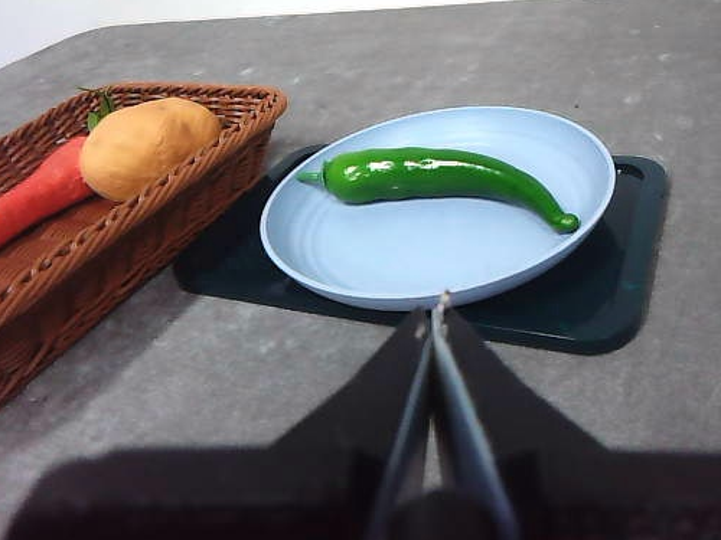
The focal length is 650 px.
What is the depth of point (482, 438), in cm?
8.2
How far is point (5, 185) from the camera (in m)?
0.442
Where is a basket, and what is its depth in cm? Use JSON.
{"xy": [48, 287], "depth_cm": 29.2}
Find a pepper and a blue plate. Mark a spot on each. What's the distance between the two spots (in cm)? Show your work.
Pepper: pixel (374, 174), depth: about 38.8 cm
Blue plate: pixel (381, 257), depth: about 35.9 cm
Offset in the image plane: about 4.7 cm
Depth offset = 38.8 - 35.9 = 2.9 cm
Distance = sqrt(offset in the image plane^2 + depth offset^2) = sqrt(4.7^2 + 2.9^2) = 5.5 cm
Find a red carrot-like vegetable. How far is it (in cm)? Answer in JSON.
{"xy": [54, 186], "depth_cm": 42.0}
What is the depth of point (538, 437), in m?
0.081
